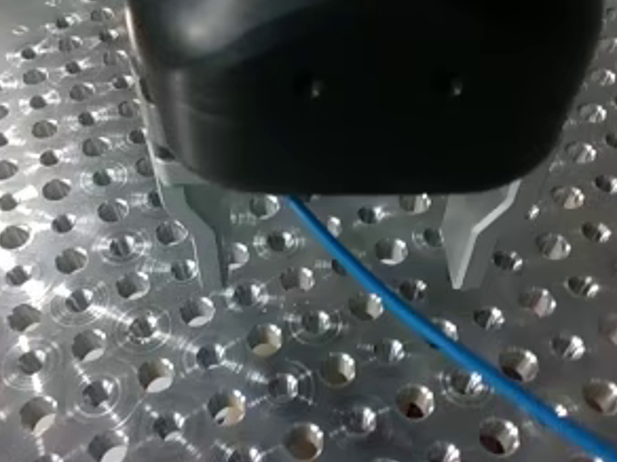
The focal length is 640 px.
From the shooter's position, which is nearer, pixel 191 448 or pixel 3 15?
pixel 191 448

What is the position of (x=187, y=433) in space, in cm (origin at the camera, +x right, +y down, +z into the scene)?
(-2.9, 4.8, 15.0)

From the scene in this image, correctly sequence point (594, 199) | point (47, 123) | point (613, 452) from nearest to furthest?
point (613, 452) < point (594, 199) < point (47, 123)

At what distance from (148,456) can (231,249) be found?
60 mm

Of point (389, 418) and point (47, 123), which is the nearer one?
point (389, 418)

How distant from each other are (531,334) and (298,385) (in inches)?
2.40

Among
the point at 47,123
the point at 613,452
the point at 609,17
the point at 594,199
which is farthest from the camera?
the point at 609,17

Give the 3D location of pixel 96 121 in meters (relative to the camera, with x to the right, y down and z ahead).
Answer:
(-0.072, -0.037, 0.216)

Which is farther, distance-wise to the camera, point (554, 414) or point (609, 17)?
point (609, 17)

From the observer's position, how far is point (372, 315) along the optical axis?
169mm

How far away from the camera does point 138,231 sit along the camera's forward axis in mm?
186

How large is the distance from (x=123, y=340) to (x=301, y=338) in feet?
0.150

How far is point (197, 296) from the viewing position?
17.2 centimetres

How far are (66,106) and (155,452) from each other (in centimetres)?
12.7

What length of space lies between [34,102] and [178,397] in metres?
0.124

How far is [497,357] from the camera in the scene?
0.529ft

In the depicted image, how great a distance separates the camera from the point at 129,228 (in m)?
0.186

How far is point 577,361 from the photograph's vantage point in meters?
0.161

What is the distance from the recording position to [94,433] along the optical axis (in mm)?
150

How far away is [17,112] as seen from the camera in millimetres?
216

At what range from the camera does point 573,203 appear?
0.192m

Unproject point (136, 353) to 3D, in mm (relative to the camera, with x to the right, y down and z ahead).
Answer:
(-44, 31, 162)

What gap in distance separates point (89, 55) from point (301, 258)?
0.120m
